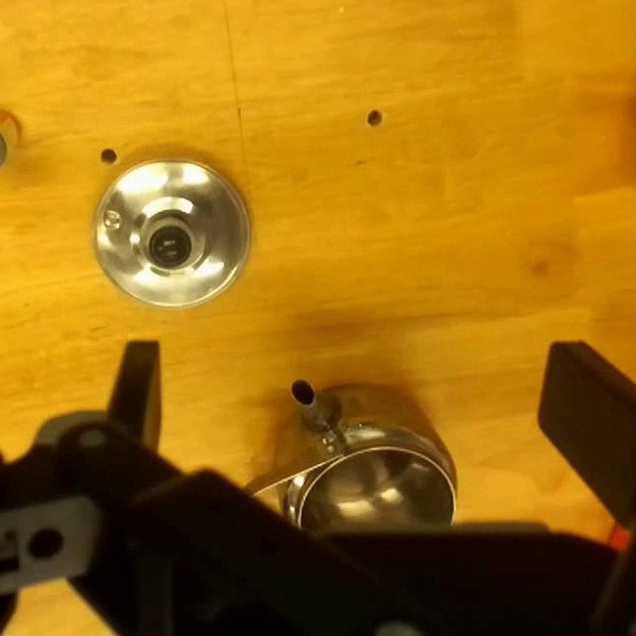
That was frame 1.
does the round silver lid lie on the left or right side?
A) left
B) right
A) left
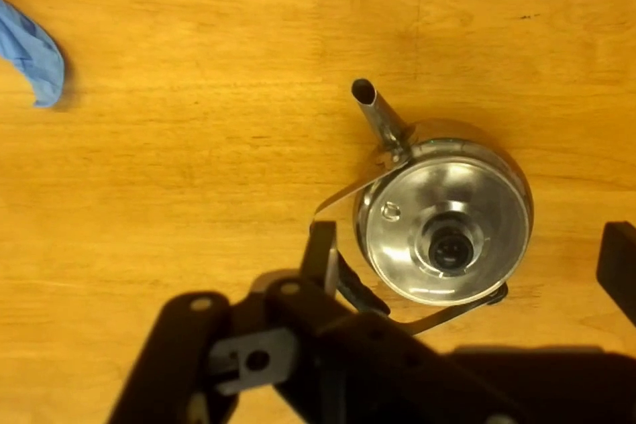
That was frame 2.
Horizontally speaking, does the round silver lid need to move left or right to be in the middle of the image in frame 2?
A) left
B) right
A) left
